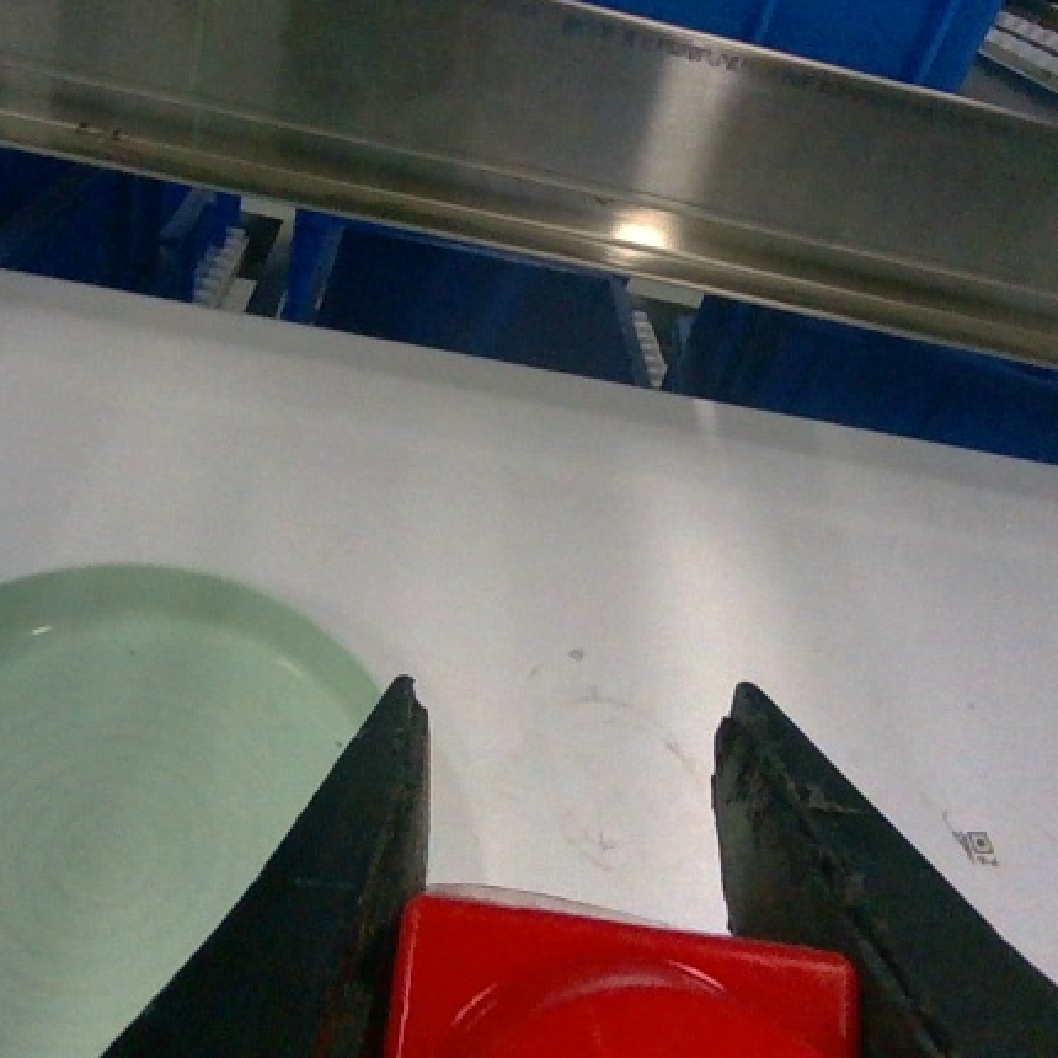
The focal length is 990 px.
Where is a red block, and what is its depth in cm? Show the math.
Location: (495, 982)
Edge pixels: (397, 974), (855, 974)
Size in pixels = 855 - 397 = 458 px
True size ~ 3.2 cm
Depth = focal length * true size / size in pixels = 990 * 3.2 / 458 = 6.9 cm
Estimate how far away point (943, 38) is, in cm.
36.0
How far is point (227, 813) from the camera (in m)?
0.29
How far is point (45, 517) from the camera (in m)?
0.36
